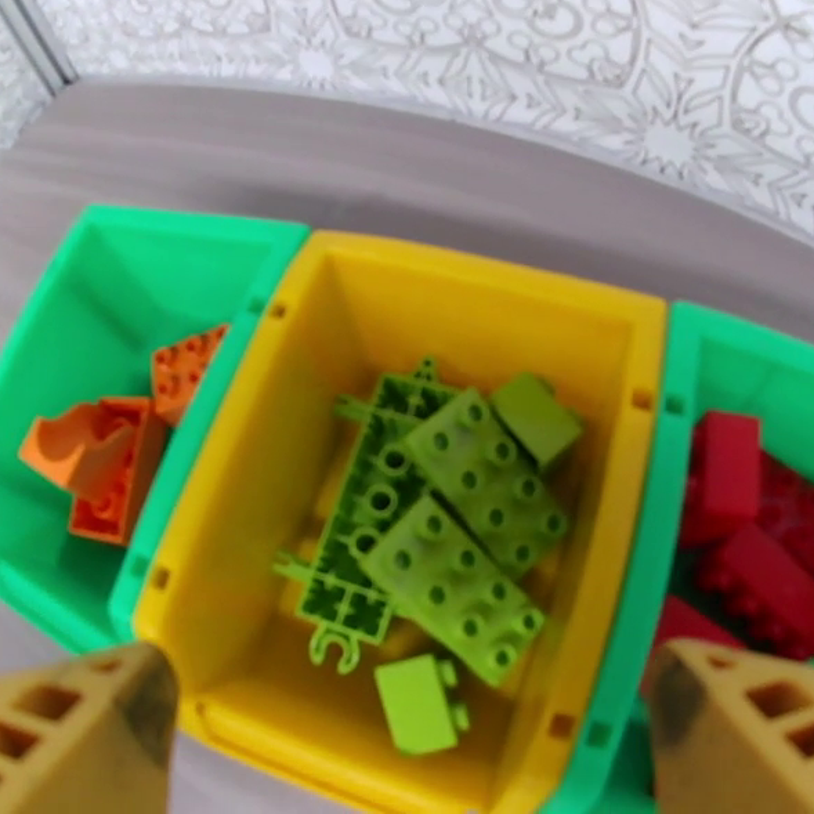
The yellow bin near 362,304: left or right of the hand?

left

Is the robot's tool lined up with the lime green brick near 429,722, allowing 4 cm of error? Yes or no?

no

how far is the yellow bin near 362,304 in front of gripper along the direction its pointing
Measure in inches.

5.5

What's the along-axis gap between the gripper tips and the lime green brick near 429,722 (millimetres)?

39

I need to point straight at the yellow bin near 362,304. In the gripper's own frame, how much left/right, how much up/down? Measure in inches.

left by 0.9, up by 0.8

